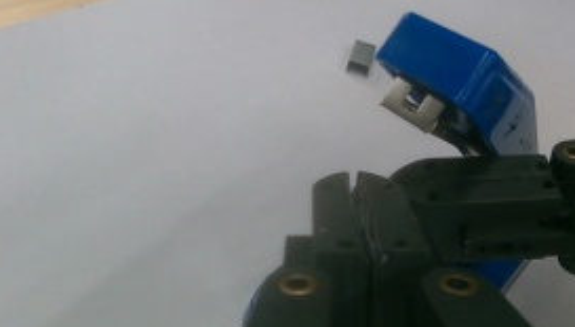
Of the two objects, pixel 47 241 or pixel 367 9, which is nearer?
pixel 47 241

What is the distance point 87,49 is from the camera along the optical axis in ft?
0.785

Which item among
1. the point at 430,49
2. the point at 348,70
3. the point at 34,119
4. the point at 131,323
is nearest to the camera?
the point at 430,49

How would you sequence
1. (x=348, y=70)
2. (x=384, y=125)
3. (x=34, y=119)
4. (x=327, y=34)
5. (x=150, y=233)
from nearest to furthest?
1. (x=150, y=233)
2. (x=34, y=119)
3. (x=384, y=125)
4. (x=348, y=70)
5. (x=327, y=34)

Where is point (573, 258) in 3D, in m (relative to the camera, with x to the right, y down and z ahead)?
(0.070, 0.023, 0.106)

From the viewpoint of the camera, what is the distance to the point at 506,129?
109mm

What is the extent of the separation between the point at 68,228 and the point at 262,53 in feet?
0.466

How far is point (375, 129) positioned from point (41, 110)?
155 mm

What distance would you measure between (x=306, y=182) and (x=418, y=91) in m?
0.102

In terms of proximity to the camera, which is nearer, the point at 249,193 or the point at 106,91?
the point at 249,193

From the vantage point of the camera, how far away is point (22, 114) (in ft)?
0.664

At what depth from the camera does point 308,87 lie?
246 millimetres

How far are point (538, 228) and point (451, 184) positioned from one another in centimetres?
2.5

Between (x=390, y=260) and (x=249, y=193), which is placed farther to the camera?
(x=249, y=193)

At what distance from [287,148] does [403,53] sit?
117 mm

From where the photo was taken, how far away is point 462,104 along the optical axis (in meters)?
0.101

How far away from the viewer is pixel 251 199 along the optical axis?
0.622 feet

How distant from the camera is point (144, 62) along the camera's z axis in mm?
239

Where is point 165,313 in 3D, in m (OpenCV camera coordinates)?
(-0.040, 0.050, 0.152)

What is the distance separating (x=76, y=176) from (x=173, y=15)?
127 millimetres

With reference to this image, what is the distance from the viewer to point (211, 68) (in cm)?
24.4

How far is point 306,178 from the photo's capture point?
202mm

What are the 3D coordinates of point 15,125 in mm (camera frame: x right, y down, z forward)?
(-114, -16, 198)
